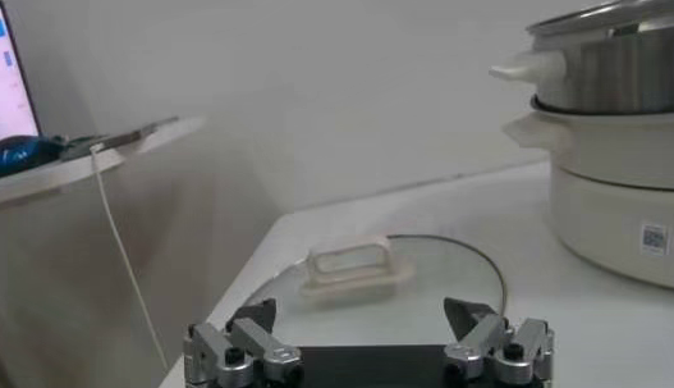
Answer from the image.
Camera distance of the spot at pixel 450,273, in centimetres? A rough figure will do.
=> I'd say 44 cm.
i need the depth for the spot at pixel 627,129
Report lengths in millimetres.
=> It's roughly 307 mm from the lens.
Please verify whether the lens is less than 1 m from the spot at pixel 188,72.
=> yes
